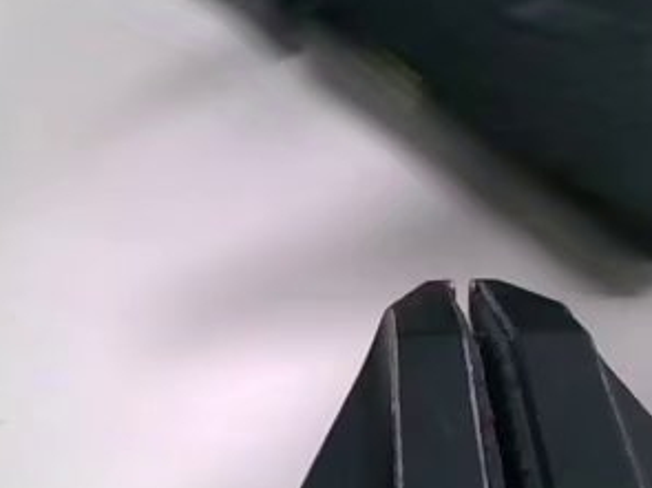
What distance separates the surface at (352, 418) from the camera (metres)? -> It's about 0.073 m away.
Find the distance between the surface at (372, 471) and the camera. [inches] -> Maybe 2.6 in.
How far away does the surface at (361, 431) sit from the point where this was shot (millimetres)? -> About 71 mm.
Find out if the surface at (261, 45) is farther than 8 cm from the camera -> Yes
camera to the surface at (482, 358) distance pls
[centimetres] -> It's roughly 7.8 cm from the lens.
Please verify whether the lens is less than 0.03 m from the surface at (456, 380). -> No
